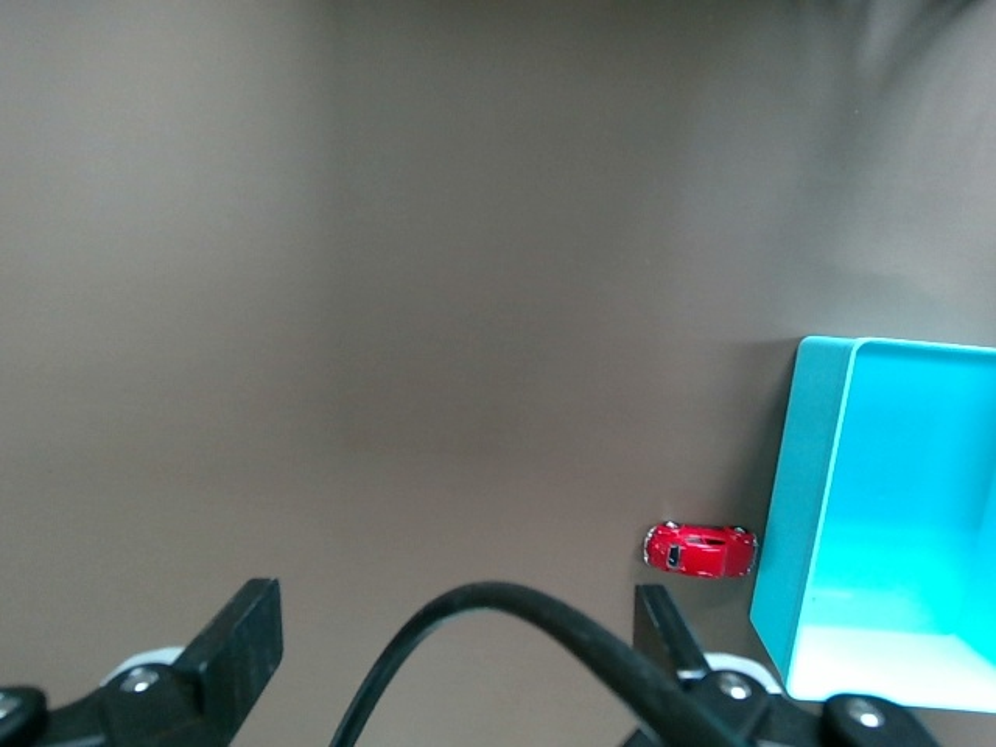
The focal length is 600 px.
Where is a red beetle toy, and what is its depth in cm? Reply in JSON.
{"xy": [676, 548], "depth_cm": 51.9}
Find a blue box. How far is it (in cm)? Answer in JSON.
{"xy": [876, 587], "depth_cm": 55.1}
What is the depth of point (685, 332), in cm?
50.2
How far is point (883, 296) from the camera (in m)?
0.501
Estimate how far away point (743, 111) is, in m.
0.473
